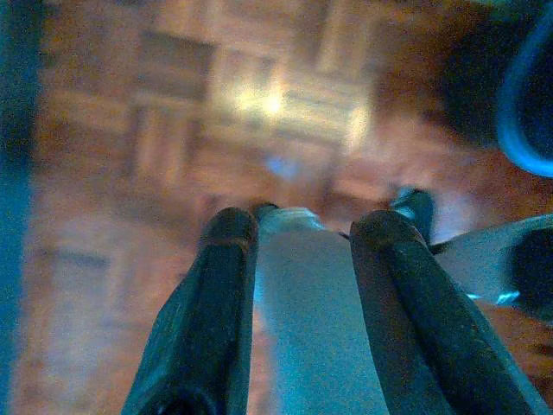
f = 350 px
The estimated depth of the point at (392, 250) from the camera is 77 mm.
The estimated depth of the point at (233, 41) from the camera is 604 mm.
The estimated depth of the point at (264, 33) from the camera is 604 mm.
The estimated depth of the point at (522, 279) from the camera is 373 mm.
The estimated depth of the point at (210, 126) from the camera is 625 mm.
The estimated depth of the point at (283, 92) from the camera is 622 mm.
